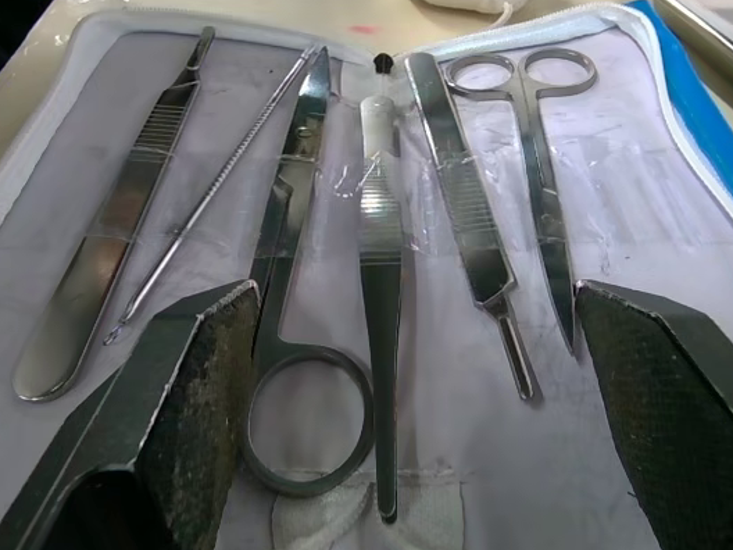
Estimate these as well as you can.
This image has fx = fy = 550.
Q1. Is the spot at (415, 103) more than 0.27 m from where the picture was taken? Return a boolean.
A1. False

